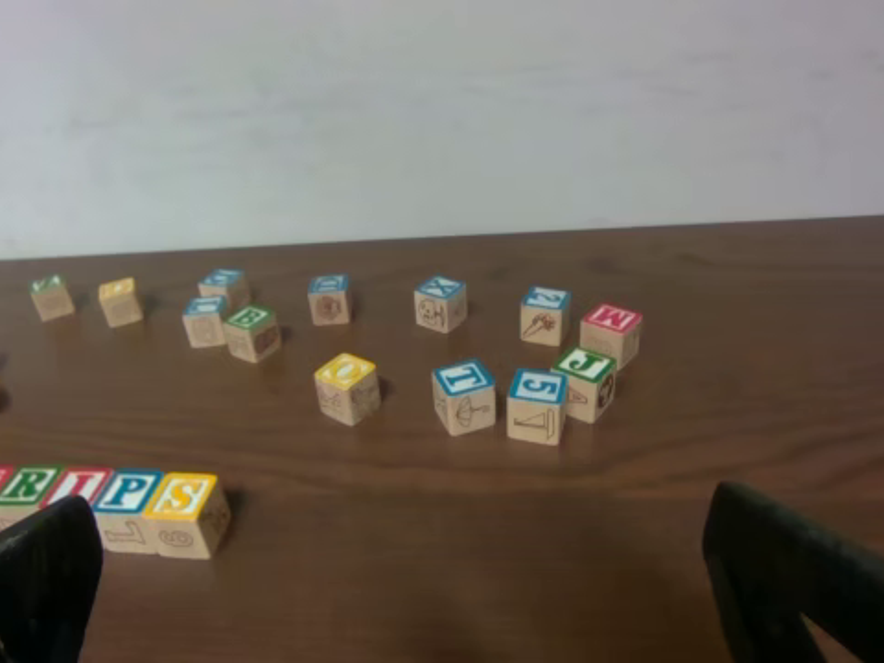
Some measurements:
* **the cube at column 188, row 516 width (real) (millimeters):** 42
